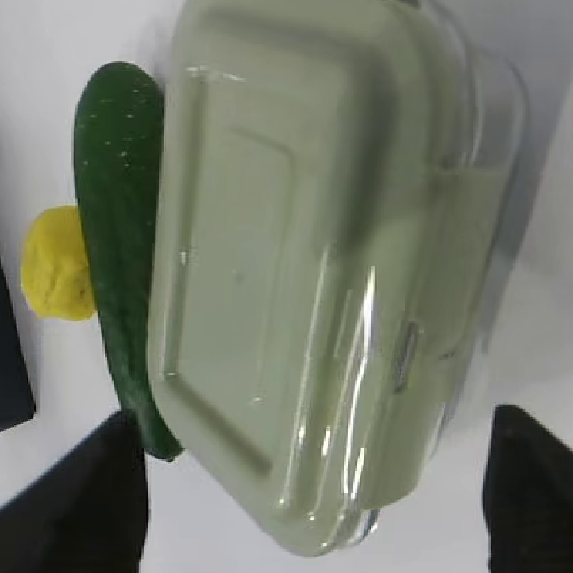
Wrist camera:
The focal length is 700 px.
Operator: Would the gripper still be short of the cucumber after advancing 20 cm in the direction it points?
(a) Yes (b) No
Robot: (b)
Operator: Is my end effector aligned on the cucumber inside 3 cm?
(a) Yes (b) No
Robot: (b)
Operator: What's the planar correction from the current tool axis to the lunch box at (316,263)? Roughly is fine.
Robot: 0 cm to the right / 2 cm up.
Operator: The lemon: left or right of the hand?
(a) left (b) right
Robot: (a)
